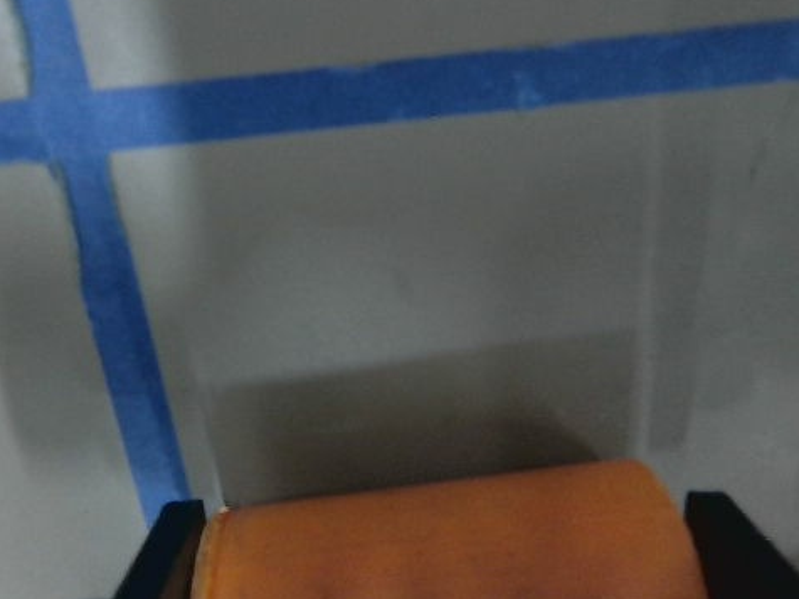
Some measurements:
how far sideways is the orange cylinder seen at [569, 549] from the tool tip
0.019 meters right
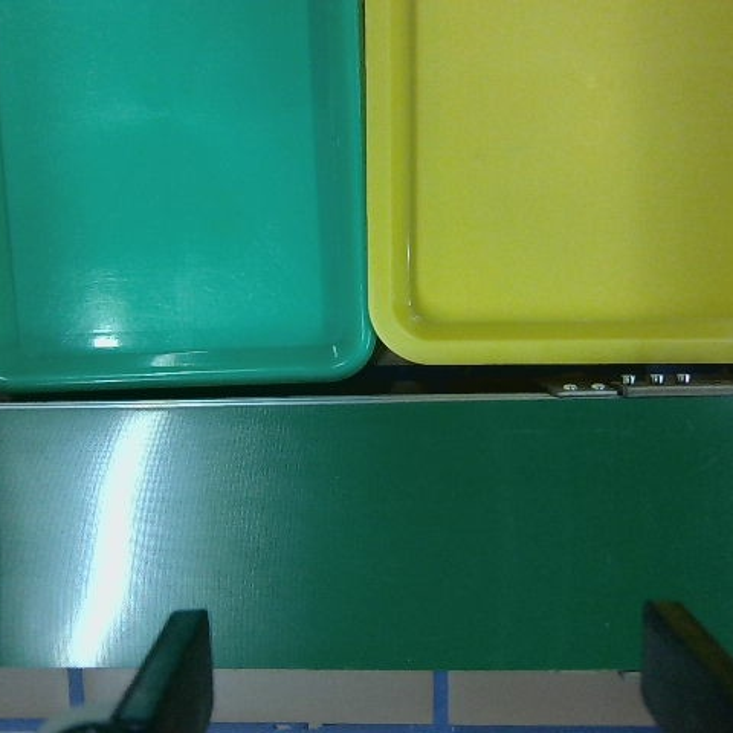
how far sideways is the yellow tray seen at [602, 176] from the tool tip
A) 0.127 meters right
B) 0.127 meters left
A) 0.127 meters right
